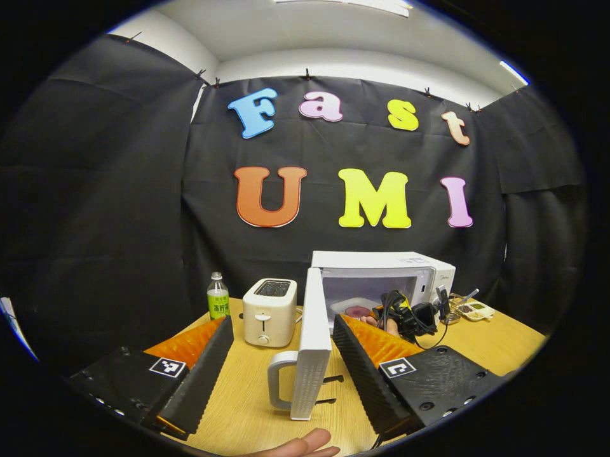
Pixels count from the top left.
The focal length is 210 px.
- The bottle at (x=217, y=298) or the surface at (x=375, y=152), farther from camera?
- The surface at (x=375, y=152), by depth.
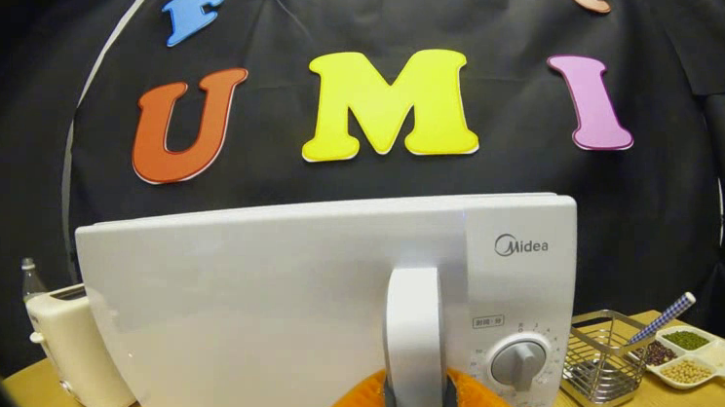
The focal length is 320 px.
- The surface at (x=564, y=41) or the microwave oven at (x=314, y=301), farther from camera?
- The surface at (x=564, y=41), by depth.
